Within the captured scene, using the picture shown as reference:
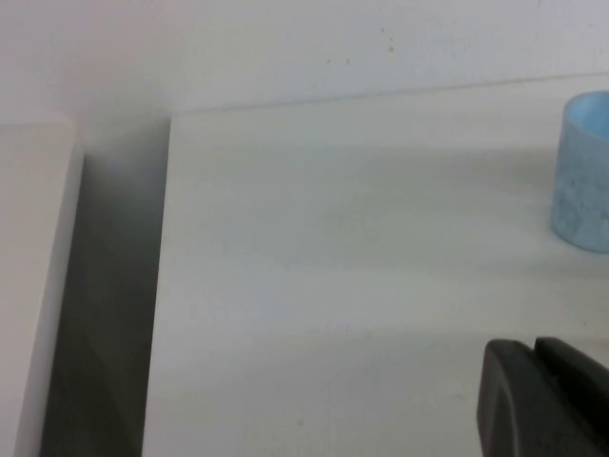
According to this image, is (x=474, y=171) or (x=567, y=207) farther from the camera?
(x=474, y=171)

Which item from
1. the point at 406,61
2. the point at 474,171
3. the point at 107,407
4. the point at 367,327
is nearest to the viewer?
the point at 367,327

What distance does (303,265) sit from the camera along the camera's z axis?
399 millimetres

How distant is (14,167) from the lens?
1.785 feet

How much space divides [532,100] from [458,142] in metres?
0.117

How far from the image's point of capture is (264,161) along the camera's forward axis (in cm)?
51.4

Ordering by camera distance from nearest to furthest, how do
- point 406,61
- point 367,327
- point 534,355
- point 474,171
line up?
point 534,355 → point 367,327 → point 474,171 → point 406,61

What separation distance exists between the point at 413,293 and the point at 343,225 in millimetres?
88

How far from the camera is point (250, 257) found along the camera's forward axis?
1.344ft

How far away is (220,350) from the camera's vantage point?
34.2cm

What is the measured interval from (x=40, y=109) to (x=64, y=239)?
0.563ft

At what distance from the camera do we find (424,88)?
609 mm

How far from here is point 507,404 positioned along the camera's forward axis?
9.1 cm

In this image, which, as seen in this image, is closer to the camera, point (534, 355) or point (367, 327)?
point (534, 355)

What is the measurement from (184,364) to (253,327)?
4.7 cm

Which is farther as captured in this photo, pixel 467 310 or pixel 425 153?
pixel 425 153

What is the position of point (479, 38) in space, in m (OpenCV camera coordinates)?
(0.179, -0.199, 0.583)

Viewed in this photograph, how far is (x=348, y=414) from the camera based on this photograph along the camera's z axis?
30.2 centimetres

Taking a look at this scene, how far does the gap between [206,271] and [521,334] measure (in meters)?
0.208

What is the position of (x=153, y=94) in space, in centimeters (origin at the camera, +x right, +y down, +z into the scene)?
(-14.8, -14.2, 57.9)

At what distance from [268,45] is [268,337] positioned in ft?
1.072

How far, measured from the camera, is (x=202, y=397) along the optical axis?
0.317 metres

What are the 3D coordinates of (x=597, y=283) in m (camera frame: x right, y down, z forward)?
(0.188, 0.030, 0.367)
